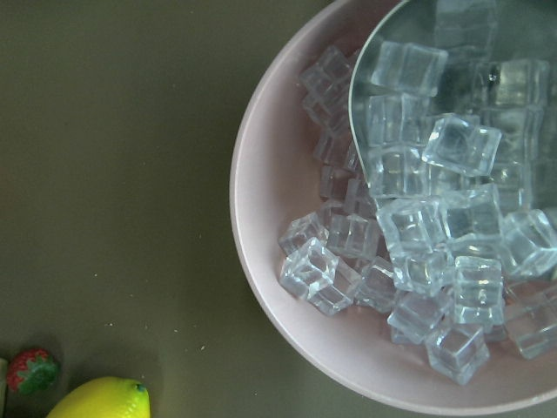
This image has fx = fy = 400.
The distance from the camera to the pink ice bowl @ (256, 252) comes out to 20 centimetres.
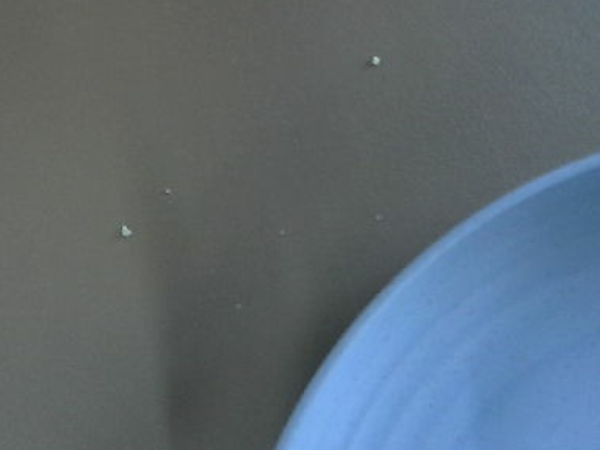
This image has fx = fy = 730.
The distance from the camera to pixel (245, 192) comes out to 18 centimetres.
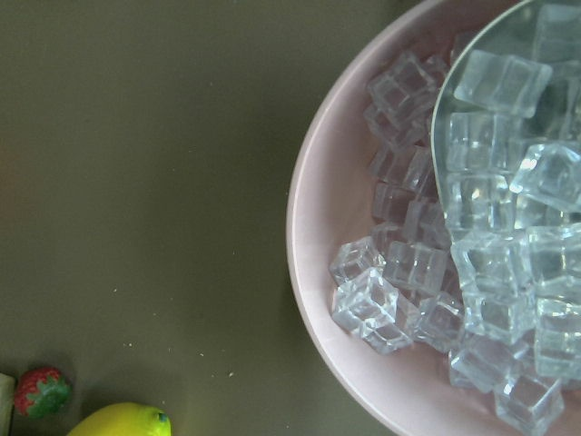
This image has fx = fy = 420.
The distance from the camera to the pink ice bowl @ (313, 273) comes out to 20 centimetres.
